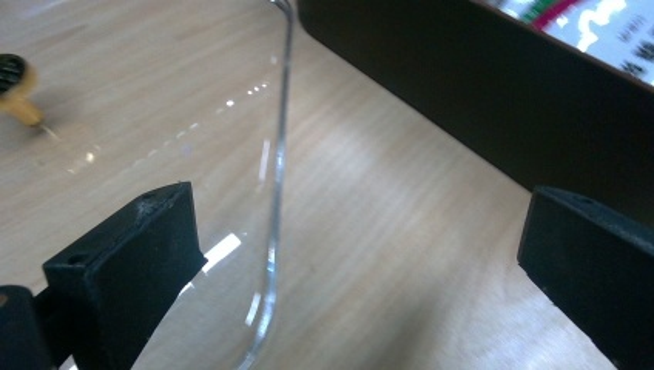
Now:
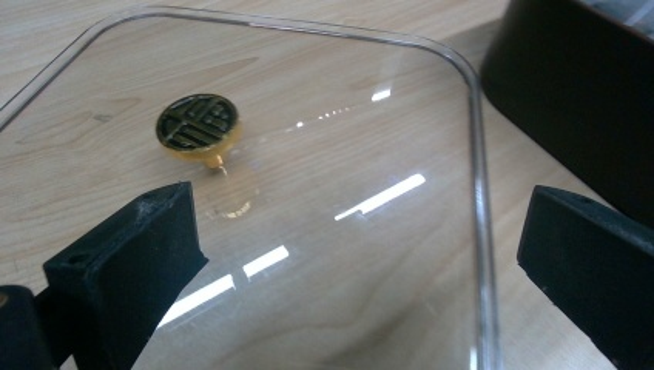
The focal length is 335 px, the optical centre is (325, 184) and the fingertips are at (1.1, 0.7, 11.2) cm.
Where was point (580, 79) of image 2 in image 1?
out of view
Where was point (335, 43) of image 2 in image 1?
[164, 3]
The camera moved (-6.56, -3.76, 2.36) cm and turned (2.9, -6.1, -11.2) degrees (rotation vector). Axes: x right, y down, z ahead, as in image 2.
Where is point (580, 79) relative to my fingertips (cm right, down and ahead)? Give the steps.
Same point in image 1: out of view, so can't triangulate
Depth by eye ≈ 14.1 cm
Right of the camera ≈ 10.9 cm
Down from the camera ≈ -4.5 cm
Offset = (right, down, depth) - fingertips = (10.9, -4.5, 14.1) - (1.1, 0.7, 11.2) = (9.8, -5.2, 2.9) cm
Between the fingers? no
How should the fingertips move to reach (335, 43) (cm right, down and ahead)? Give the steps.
Same point in image 1: (164, 3)
Lens distortion: small
Without the rotation = (164, 3) rotated by (-2.9, 6.1, 11.2) degrees = (243, 8)
Parallax in x = 243 - 335 = -92 px
Pixels from centre = 243 - 325 = -82 px
Depth = (focal length * move right - pixels from centre * move ahead) / parallax = (335 * (-6.56) - (-82) * 2.36) / (-92) = (-2197.6 - (-193.52)) / (-92) = -2004.08 / (-92) = 21.8 cm
Right of the camera = (x - centre x) * depth / focal length = (335 - 325) * 21.8 / 335 = 0.7 cm
Down from the camera = (y - centre y) * depth / focal length = (43 - 184) * 21.8 / 335 = -9.2 cm
Offset = (right, down, depth) - fingertips = (0.7, -9.2, 21.8) - (1.1, 0.7, 11.2) = (-0.4, -9.9, 10.6) cm
Between the fingers? no
